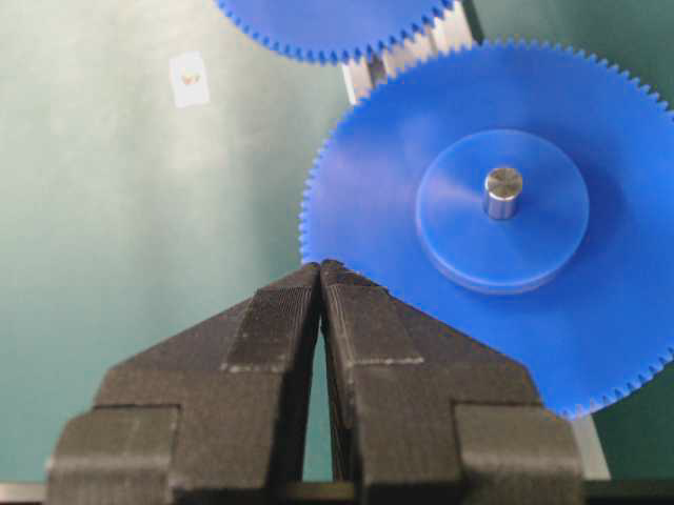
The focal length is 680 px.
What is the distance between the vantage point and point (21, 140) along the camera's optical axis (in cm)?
36.4

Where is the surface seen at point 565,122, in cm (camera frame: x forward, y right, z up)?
(25.4, 8.6, 5.2)

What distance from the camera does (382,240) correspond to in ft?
0.829

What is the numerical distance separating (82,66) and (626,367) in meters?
0.309

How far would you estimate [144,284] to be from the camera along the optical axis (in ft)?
1.062

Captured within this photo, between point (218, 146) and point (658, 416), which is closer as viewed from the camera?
point (658, 416)

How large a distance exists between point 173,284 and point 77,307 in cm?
4.9

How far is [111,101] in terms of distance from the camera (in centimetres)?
36.1

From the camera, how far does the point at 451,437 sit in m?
0.075

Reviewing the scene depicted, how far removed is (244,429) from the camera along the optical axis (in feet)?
0.250

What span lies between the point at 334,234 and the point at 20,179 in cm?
19.4

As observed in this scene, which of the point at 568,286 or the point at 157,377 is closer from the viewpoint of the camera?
the point at 157,377

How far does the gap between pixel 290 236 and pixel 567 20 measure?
16.7cm

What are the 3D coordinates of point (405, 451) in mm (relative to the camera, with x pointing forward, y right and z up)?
(72, 8, -20)

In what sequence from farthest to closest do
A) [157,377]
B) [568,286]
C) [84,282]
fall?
[84,282] > [568,286] > [157,377]

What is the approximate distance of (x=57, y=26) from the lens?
1.261ft

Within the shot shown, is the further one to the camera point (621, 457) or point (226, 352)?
point (621, 457)

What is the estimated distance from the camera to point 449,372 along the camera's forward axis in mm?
86

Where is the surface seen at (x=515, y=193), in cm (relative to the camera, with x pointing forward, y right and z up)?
(21.9, 5.8, 2.2)

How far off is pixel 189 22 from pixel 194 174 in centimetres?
9.1

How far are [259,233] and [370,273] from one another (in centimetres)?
8.8

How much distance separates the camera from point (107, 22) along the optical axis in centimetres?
37.8

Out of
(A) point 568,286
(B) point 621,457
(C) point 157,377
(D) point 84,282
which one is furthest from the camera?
(D) point 84,282
